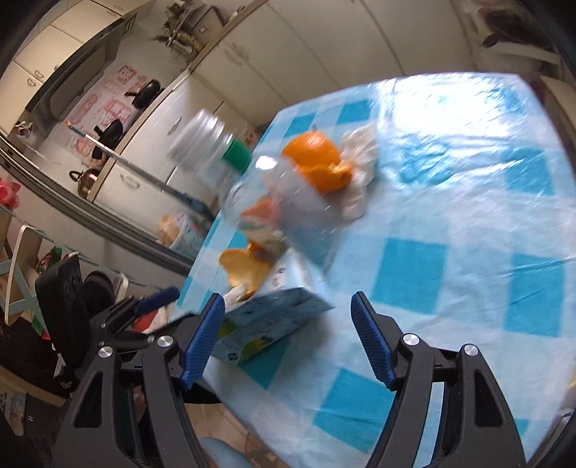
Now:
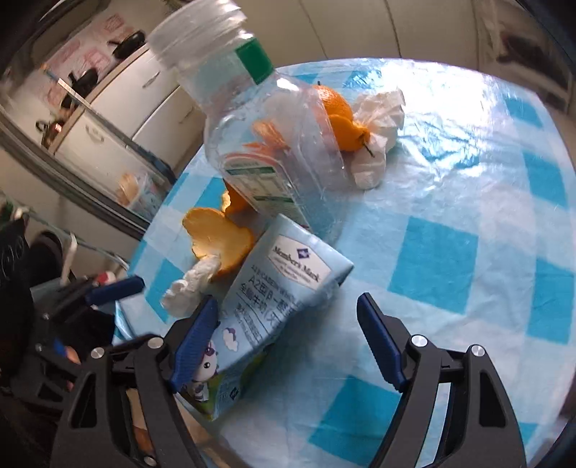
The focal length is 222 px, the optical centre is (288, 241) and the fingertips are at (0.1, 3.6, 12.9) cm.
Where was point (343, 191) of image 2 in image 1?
[332, 225]
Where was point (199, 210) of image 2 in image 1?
[230, 251]
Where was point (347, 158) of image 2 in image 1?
[336, 196]
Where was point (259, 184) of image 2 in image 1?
[263, 233]
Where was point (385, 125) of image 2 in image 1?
[364, 160]
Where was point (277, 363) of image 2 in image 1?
[286, 360]
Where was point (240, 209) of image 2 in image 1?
[259, 249]
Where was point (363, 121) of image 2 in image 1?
[348, 159]
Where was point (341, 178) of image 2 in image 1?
[325, 217]
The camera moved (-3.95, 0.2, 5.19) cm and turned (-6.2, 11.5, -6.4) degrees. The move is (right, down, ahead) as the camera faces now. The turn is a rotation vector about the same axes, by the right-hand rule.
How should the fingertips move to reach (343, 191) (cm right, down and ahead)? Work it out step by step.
Match in image 1: (332, 225)
Lens distortion: small
With the camera's turn undone = (332, 225) rotated by (6.2, -11.5, 6.4) degrees = (290, 204)
Disparity in x = 290 − 343 = -53 px
Pixels from centre = 290 − 288 = 2 px
Depth = (focal length × move right − pixels from centre × move ahead) / disparity = (222 × (-3.95) − 2 × 5.19) / (-53) = (-876.9 − 10.38) / (-53) = -887.28 / (-53) = 16.7 cm
Right of the camera ≈ 4.3 cm
Down from the camera ≈ -3.9 cm
Offset = (right, down, depth) − fingertips = (4.3, -3.9, 16.7) − (0.1, 3.6, 12.9) = (4.2, -7.5, 3.8) cm
Between the fingers? no
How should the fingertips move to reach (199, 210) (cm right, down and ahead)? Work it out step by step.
Match in image 1: (230, 251)
Lens distortion: too large to triangulate
Depth ≈ 19.9 cm
Right of the camera ≈ -8.5 cm
Down from the camera ≈ -3.0 cm
Offset = (right, down, depth) − fingertips = (-8.5, -3.0, 19.9) − (0.1, 3.6, 12.9) = (-8.6, -6.6, 7.0) cm
Between the fingers? no
